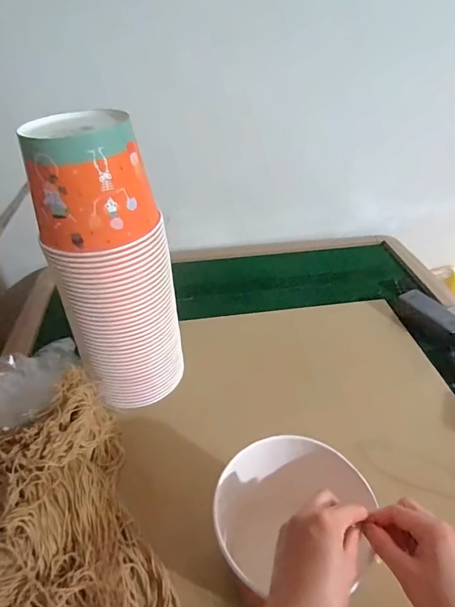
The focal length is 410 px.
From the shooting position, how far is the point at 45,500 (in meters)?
0.489

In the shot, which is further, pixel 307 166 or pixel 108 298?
pixel 307 166

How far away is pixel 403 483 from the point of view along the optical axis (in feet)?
1.922

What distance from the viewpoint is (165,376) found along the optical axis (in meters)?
0.668

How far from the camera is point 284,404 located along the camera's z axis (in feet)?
2.923

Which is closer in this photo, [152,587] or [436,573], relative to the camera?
[436,573]

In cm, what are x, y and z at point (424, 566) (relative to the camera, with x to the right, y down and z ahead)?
(16.0, 21.4, 33.6)

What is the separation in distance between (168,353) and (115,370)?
0.091 m

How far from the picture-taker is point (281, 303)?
1.011m

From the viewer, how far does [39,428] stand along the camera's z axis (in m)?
0.560

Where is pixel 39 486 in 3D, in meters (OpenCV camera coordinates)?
(-0.229, 0.223, 0.501)

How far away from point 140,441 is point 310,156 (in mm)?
1101

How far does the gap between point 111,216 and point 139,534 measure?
392 millimetres

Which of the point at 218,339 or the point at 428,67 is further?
the point at 428,67

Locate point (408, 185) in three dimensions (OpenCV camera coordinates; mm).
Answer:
(571, -374, 1300)

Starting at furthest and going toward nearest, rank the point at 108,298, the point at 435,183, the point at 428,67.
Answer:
the point at 435,183, the point at 428,67, the point at 108,298

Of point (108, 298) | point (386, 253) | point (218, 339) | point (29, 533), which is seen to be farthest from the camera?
point (386, 253)

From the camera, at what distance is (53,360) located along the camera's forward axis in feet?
2.146

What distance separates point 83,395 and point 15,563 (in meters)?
0.208

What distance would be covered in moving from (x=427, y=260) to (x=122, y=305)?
1.145 meters

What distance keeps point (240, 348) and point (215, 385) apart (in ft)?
0.323

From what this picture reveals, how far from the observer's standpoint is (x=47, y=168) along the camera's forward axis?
452 millimetres

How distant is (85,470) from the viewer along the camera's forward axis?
526 millimetres
